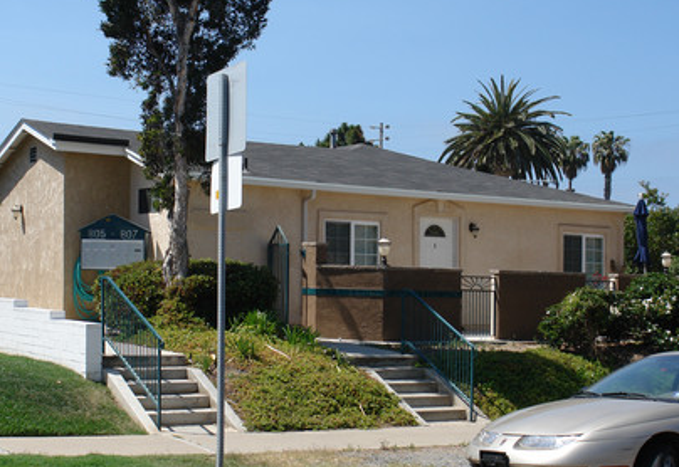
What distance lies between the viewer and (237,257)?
1975cm

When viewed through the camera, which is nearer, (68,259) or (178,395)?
(178,395)

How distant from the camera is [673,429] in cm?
864

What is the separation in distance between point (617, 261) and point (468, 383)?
1110cm

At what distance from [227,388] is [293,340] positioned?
2.60m

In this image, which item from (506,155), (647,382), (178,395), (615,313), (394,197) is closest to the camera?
(647,382)

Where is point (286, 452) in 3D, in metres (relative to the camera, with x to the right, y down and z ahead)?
(-0.56, 2.33, 11.05)

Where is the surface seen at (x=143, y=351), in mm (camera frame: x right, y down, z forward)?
(-2585, 1568, 13855)

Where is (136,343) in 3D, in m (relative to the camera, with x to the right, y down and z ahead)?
(-2.70, 1.47, 14.01)

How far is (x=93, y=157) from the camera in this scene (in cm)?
2057

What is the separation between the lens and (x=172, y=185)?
59.0 ft

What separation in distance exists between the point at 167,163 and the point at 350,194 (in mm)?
4660

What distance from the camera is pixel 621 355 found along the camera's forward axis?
57.7 ft

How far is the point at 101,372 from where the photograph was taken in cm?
1379

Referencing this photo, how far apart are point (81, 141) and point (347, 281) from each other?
19.1 feet

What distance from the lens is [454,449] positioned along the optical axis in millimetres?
11762

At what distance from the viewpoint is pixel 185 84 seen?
17.7 m

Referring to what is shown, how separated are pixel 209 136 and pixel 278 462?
130 inches

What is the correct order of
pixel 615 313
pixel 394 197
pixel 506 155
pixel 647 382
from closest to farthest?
pixel 647 382 < pixel 615 313 < pixel 394 197 < pixel 506 155

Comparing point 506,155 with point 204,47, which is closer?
point 204,47

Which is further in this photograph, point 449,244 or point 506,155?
point 506,155

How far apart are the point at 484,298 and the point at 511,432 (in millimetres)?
11291

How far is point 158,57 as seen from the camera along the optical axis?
18.0 m
